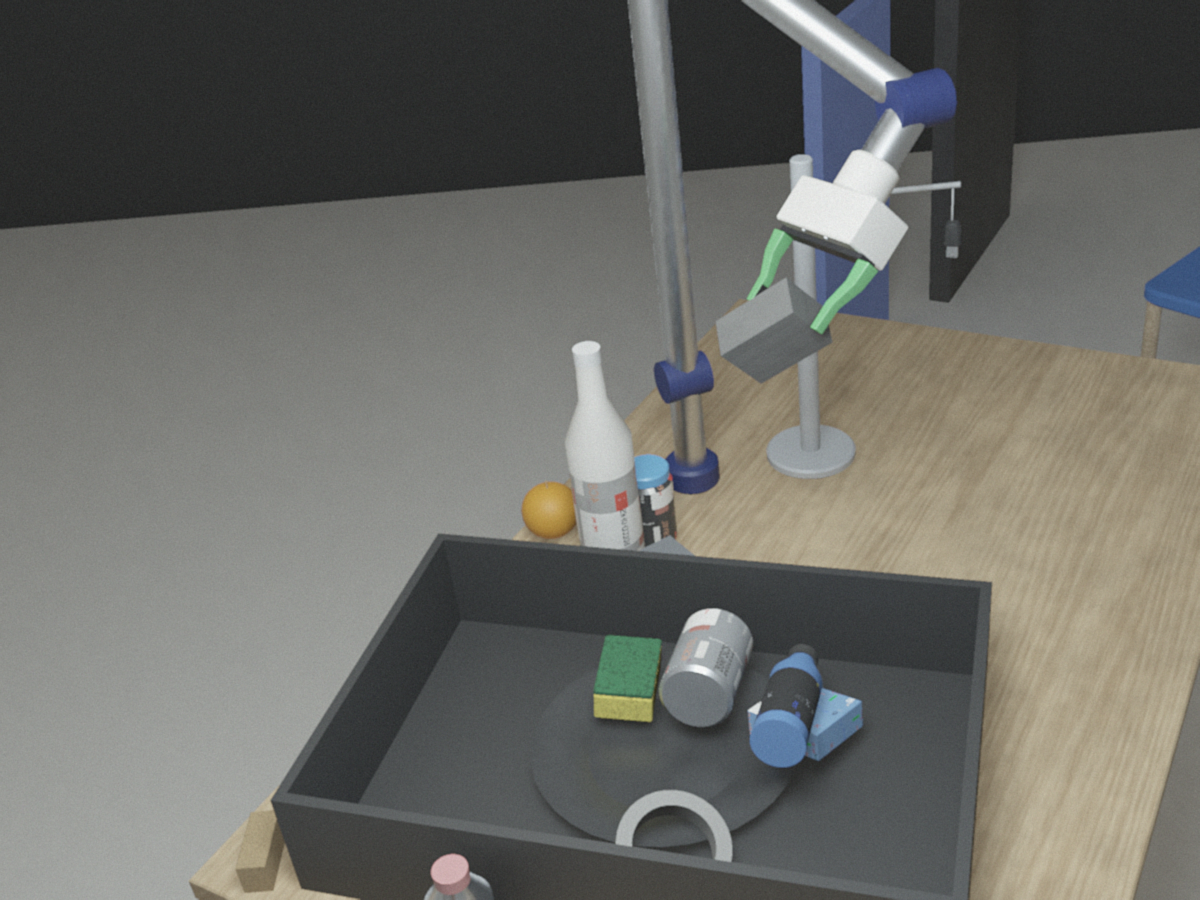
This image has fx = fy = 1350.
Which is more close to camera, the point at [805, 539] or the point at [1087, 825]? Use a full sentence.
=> Weighing the point at [805, 539] against the point at [1087, 825] for camera distance, the nearer is the point at [1087, 825].
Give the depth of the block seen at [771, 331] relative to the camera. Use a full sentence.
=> The camera sees the block seen at [771, 331] at a depth of 4.3 ft.
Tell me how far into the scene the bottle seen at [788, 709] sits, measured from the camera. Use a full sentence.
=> The bottle seen at [788, 709] appears at a camera distance of 4.0 ft.
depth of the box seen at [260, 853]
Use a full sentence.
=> The box seen at [260, 853] appears at a camera distance of 4.1 ft.
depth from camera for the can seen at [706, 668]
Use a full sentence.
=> The camera sees the can seen at [706, 668] at a depth of 4.3 ft.
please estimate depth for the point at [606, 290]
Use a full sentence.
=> The point at [606, 290] sits 12.4 ft from the camera.
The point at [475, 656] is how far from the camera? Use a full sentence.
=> From where the picture was taken, the point at [475, 656] is about 5.0 ft away.
